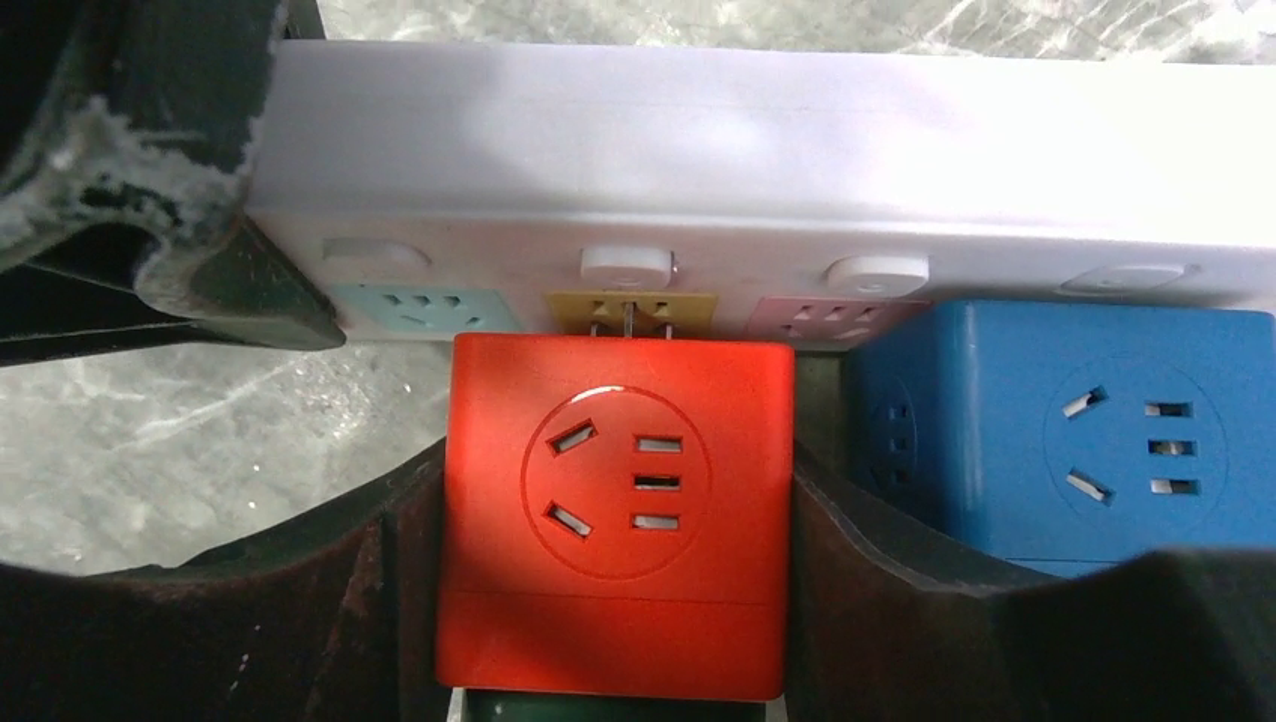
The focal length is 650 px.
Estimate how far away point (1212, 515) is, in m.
0.104
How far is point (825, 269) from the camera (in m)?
0.106
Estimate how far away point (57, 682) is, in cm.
4.4
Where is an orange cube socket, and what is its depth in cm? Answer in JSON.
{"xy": [617, 477], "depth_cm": 10.8}
